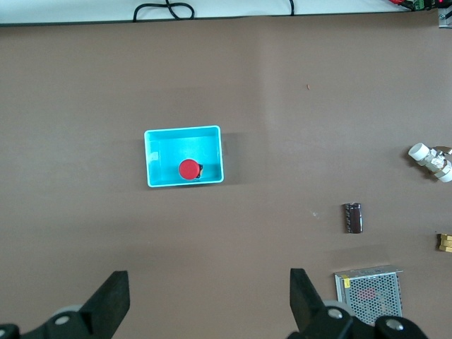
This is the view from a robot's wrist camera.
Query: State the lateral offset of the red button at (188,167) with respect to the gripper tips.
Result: Left 2.5 inches.
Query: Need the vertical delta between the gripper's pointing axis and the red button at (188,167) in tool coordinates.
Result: Up 1.6 inches.
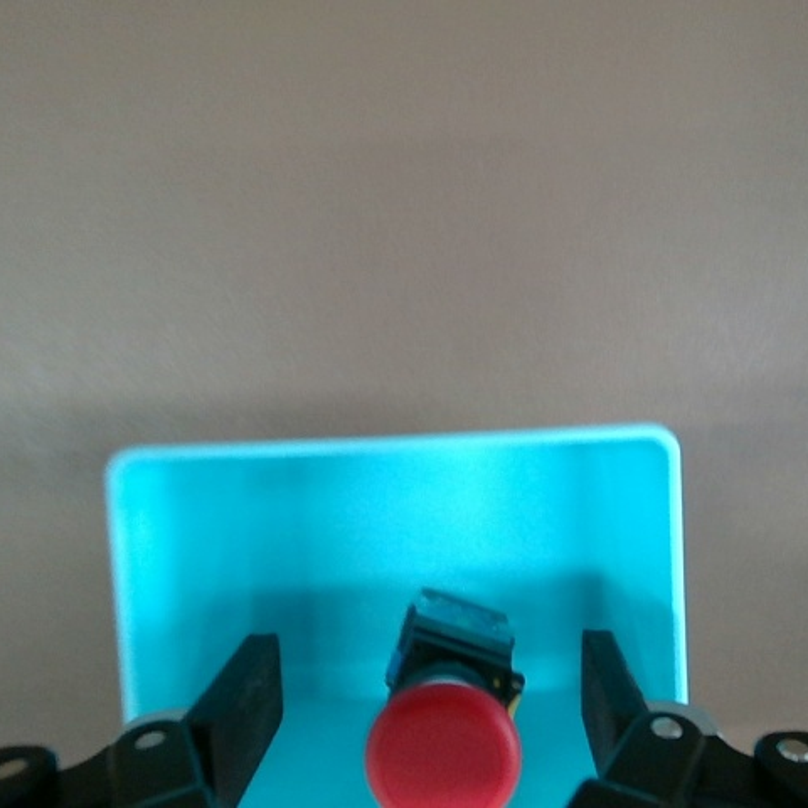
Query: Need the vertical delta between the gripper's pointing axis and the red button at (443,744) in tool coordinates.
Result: Down 0.6 inches.
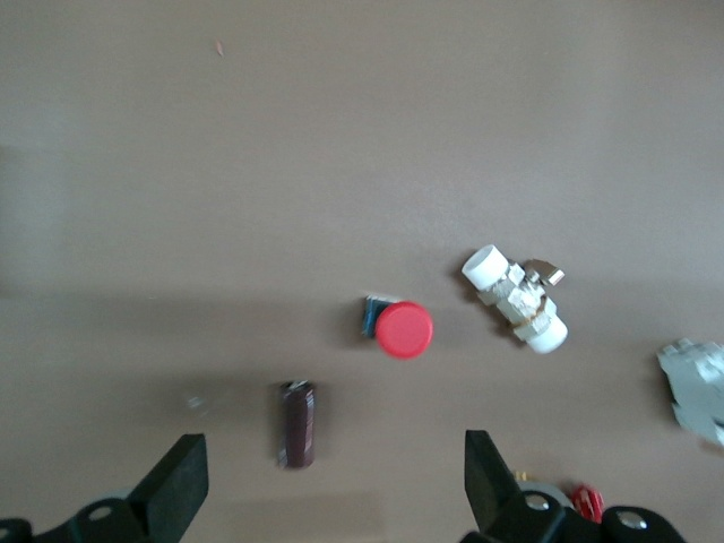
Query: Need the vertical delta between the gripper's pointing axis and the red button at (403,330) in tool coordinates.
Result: Up 0.6 inches.
